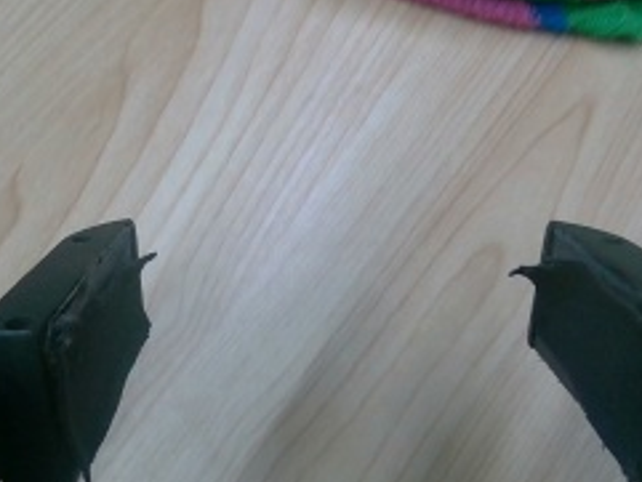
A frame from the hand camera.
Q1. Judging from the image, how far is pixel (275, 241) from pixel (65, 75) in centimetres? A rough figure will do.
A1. 10 cm

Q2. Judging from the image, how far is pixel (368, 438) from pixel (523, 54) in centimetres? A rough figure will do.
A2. 11 cm

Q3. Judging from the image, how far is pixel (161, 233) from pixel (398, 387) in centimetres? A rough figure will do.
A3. 8 cm

